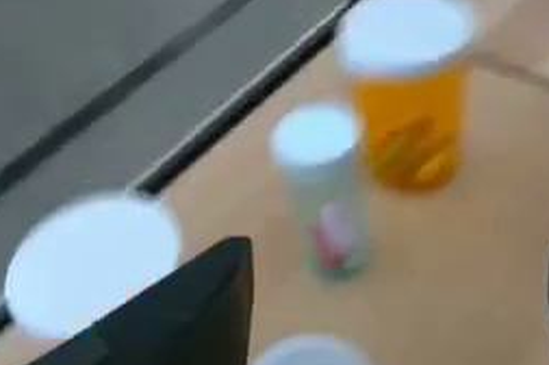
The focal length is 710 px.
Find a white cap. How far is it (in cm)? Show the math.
Pixel: (96, 255)
Edge pixels: (10, 310), (165, 207)
Apparent size = √((165 − 10)² + (310 − 207)²) = 186 px
True size ≈ 4.5 cm
Depth = focal length × true size ÷ apparent size = 710 × 4.5 ÷ 186 = 17.2 cm
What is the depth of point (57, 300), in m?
0.172
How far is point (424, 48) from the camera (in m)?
0.230
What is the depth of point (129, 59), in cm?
176.5
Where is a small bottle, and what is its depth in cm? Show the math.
Pixel: (317, 131)
Edge pixels: (292, 193), (362, 188)
Apparent size = √((362 − 292)² + (193 − 188)²) = 70 px
True size ≈ 2.2 cm
Depth = focal length × true size ÷ apparent size = 710 × 2.2 ÷ 70 = 22.3 cm
